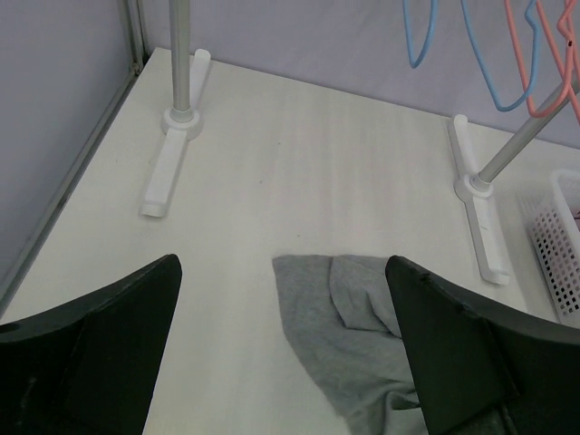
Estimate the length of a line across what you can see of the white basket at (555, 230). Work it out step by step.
Real span ≈ 20.8 cm
Edge pixels: (555, 171), (555, 307)
Span in the image = 307 - 171 = 136 px
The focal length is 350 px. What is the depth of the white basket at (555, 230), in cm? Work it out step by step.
Depth = focal length * real span / span in the image = 350 * 20.8 / 136 = 53.5 cm
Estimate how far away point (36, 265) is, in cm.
41.2
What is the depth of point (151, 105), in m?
0.591
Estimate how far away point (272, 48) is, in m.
0.658
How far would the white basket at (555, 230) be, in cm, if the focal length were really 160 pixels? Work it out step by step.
Depth = focal length * real span / span in the image = 160 * 20.8 / 136 = 24.5 cm
